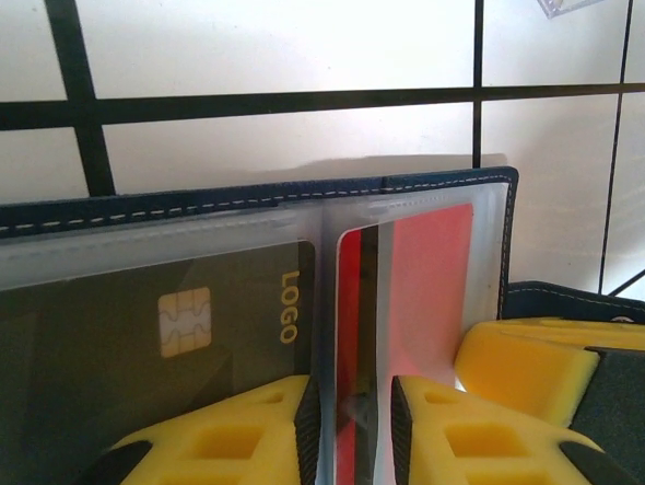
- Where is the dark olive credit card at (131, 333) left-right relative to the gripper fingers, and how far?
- 3.5 cm left
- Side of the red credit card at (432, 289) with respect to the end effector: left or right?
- right
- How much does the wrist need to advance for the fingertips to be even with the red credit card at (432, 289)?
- approximately 2.6 cm
